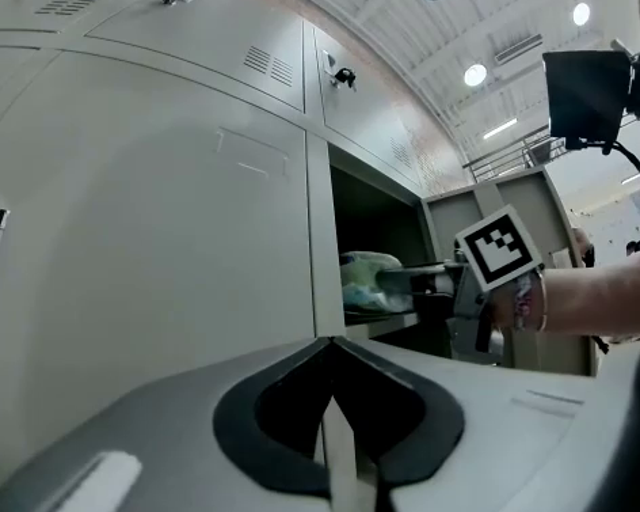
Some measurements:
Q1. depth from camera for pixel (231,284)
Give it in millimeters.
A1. It's 117 mm away.

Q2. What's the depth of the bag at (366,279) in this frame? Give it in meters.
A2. That's 0.292 m.

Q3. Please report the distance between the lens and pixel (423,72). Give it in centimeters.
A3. The depth is 309.0 cm.

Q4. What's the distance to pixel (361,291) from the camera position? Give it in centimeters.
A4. It's about 28.5 cm away.

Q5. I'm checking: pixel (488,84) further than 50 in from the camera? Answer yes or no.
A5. yes

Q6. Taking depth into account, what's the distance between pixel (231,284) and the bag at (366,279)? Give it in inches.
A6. I'd say 8.4 in.

